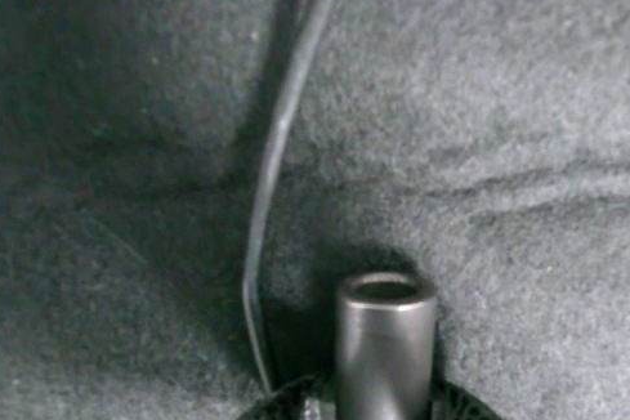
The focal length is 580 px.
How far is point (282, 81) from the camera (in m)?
0.131
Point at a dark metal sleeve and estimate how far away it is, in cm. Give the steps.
Pixel: (384, 371)
Endpoints: (336, 372), (432, 374)
Span in pixels = √((432 − 336)² + (374 − 372)²) = 96 px
True span ≈ 2.1 cm
Distance = focal length × true span / span in pixels = 580 × 2.1 / 96 = 12.7 cm
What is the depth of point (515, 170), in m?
0.139
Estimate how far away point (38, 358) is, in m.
0.155
